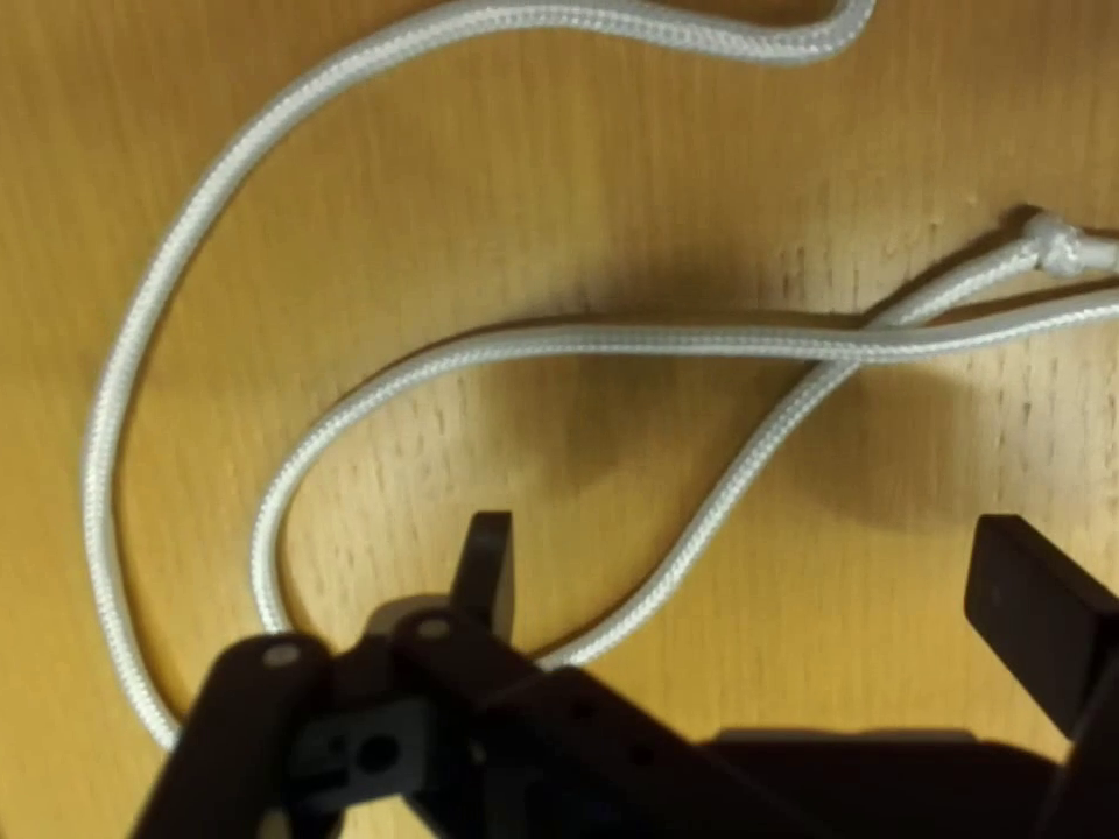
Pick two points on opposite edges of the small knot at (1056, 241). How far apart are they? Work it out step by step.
True size ≈ 1.4 cm
Opposite edges: (1043, 212), (1073, 276)
Size in pixels = √((1073 - 1043)² + (276 - 212)²) = 71 px
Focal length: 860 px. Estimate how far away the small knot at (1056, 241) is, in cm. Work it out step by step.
Distance from the camera = focal length · true size / size in pixels = 860 · 1.4 / 71 = 17.0 cm
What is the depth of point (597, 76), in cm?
16.4
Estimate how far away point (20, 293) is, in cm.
18.5
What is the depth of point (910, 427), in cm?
18.0
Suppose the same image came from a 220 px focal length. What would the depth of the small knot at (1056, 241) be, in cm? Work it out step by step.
Distance from the camera = focal length · true size / size in pixels = 220 · 1.4 / 71 = 4.3 cm
